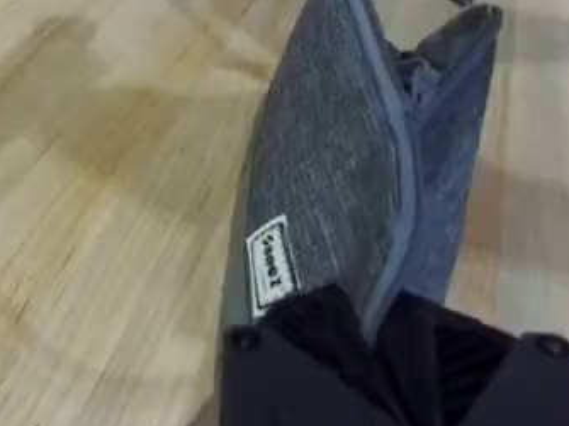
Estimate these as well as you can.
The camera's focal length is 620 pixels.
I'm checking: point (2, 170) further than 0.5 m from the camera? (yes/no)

No.

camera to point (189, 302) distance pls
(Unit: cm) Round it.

Roughly 26 cm.

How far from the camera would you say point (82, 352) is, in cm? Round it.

It's about 23 cm away.

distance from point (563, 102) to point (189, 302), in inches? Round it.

Roughly 12 in.

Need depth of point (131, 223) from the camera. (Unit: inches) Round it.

I'd estimate 11 in.

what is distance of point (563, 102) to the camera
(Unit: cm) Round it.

I'd say 45 cm.

